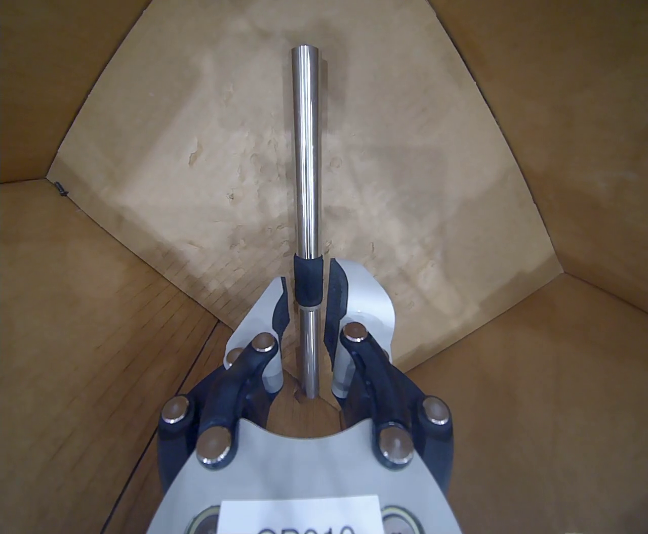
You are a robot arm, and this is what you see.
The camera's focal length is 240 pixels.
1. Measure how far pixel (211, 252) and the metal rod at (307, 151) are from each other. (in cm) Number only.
9.0
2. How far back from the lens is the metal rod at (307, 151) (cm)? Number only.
11.9
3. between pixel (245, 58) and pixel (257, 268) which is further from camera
pixel (257, 268)
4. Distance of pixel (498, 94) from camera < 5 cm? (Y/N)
N
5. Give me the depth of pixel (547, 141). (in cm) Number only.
10.5
